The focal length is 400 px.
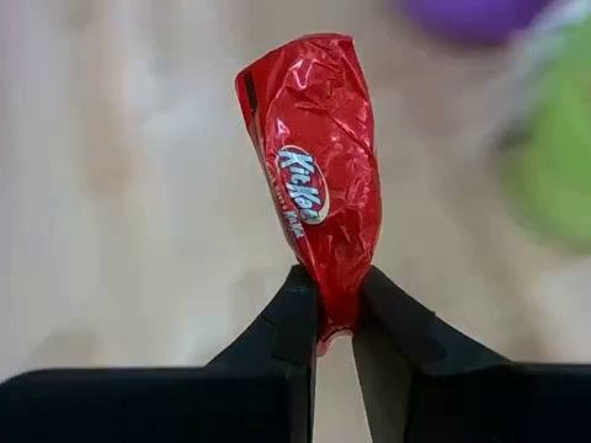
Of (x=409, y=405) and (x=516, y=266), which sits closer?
(x=409, y=405)

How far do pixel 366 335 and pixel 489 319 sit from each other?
0.654 feet

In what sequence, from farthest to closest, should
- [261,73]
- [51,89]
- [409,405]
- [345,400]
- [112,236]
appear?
[51,89]
[112,236]
[345,400]
[261,73]
[409,405]

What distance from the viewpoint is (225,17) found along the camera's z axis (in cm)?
30.5

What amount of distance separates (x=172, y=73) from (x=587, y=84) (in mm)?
259

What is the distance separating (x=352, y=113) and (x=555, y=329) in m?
0.237

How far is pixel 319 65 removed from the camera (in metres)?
0.096

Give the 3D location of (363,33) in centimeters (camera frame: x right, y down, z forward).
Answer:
(5.3, -14.4, 30.6)

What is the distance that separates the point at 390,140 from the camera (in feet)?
0.924

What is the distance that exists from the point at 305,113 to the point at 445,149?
0.707 ft

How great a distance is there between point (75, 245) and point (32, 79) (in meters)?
0.129

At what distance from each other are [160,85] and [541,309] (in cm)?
29.9

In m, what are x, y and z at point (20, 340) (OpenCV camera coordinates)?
(-0.161, 0.070, 0.237)

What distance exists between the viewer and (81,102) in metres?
0.280

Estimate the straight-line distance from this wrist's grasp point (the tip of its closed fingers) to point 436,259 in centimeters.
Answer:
17.0

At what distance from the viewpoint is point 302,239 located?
92mm

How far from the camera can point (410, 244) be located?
26.2 centimetres

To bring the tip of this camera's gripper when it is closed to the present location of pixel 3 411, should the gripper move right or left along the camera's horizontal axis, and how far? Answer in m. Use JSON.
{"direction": "left", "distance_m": 0.038}

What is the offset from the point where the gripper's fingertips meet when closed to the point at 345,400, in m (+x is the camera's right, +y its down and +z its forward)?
(0.017, 0.087, 0.126)

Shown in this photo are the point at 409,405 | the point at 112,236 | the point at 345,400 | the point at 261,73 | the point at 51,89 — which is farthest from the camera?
the point at 51,89

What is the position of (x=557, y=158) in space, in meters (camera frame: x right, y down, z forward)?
(0.152, -0.037, 0.229)

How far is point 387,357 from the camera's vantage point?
74 mm

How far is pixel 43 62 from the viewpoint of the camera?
0.946 feet

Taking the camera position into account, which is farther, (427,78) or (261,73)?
(427,78)

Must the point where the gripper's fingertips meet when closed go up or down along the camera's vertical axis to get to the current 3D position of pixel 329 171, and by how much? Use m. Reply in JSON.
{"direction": "up", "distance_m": 0.030}

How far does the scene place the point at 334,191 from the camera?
0.092 metres

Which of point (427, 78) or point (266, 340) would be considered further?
point (427, 78)
